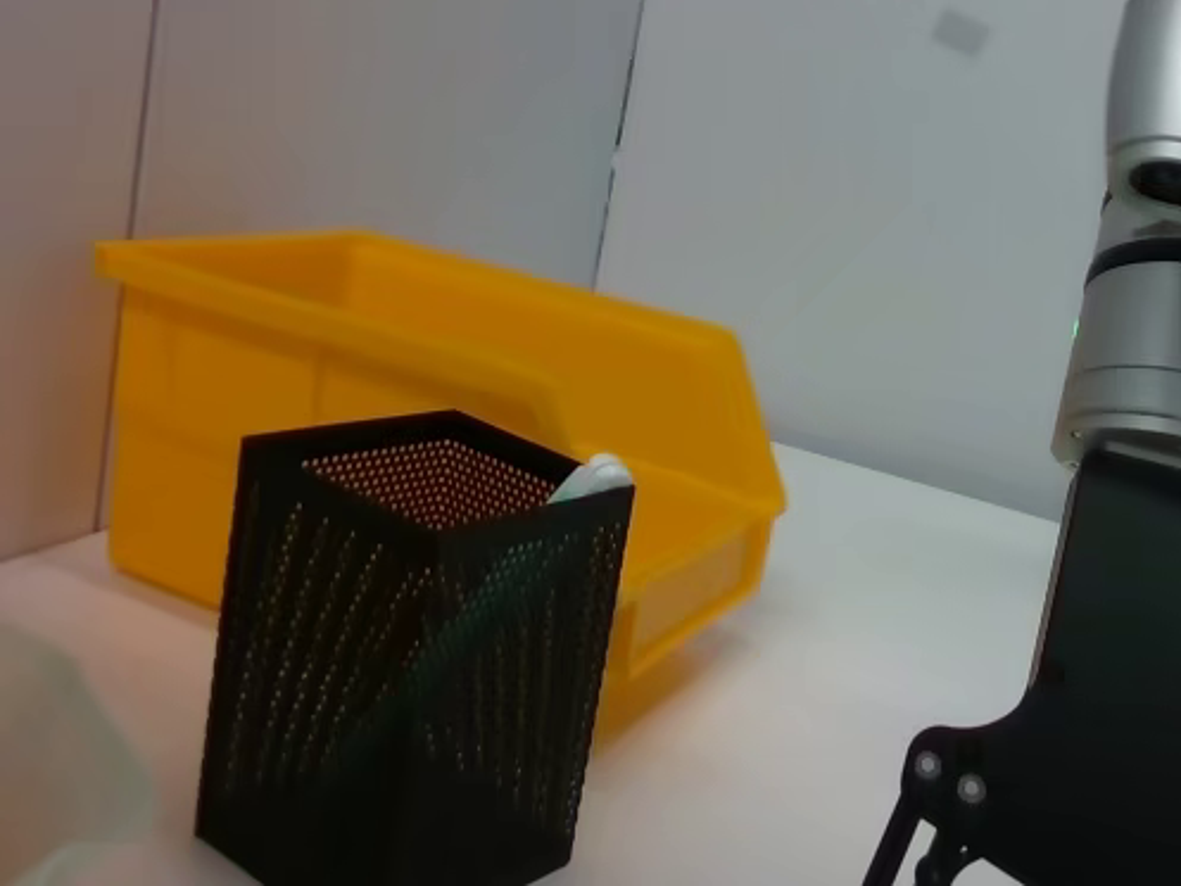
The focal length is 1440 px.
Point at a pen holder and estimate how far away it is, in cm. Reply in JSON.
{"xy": [419, 611], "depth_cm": 32.7}
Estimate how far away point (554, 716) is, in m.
0.37
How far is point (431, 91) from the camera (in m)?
0.71
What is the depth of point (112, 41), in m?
0.52
